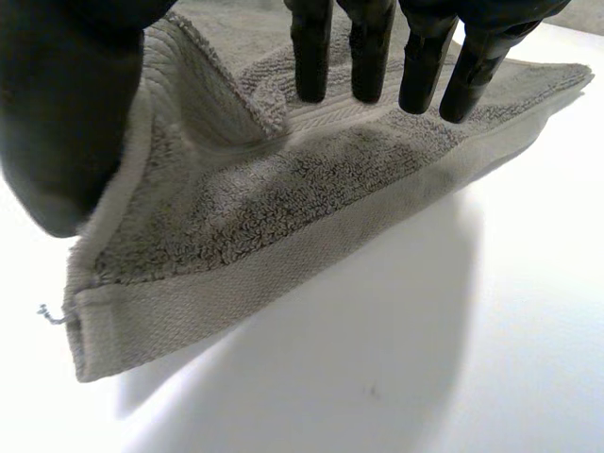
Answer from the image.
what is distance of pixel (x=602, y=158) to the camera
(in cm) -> 22.7 centimetres
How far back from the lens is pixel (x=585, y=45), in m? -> 0.490 metres
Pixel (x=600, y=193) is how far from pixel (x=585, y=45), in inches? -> 16.7 inches
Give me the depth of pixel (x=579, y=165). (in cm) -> 21.8 centimetres
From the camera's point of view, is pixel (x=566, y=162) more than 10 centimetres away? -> Yes
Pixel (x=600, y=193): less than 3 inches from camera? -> No
